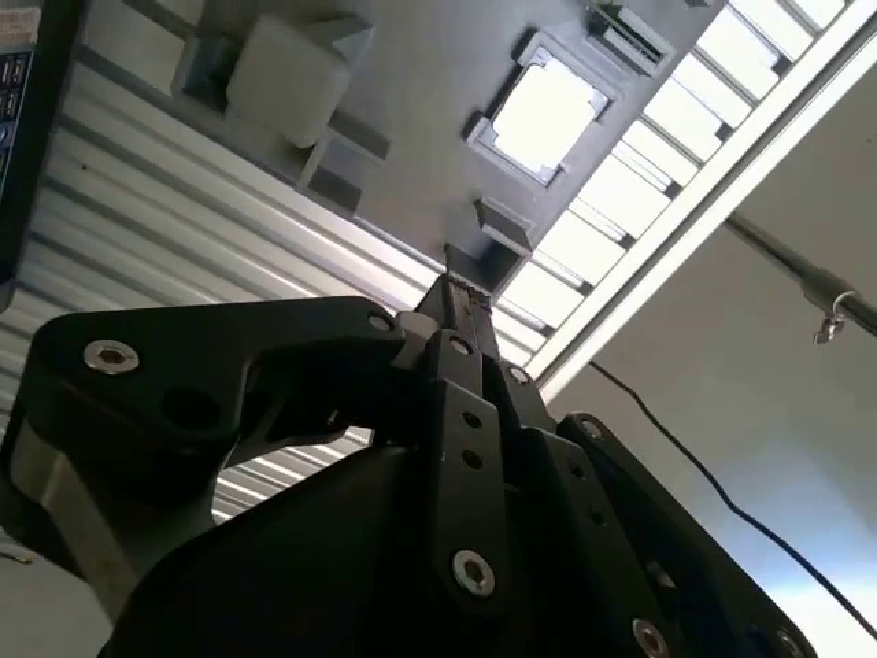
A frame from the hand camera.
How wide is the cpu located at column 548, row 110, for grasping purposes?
4.3 cm, roughly.
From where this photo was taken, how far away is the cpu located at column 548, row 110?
27.8 cm.
